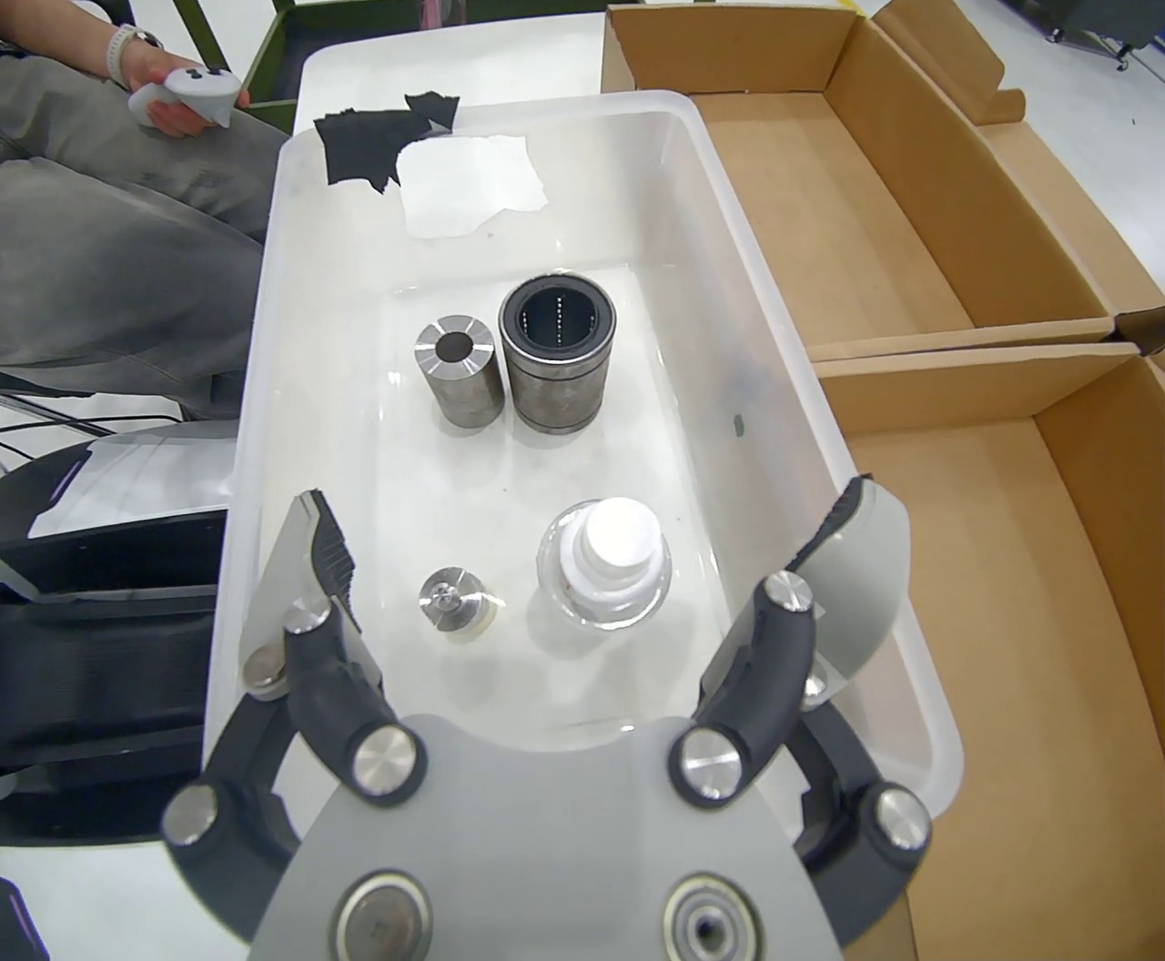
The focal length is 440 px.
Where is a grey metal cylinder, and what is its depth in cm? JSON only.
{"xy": [455, 351], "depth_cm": 21.5}
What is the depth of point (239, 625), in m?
0.118
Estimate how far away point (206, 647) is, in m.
0.487
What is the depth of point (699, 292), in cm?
21.0
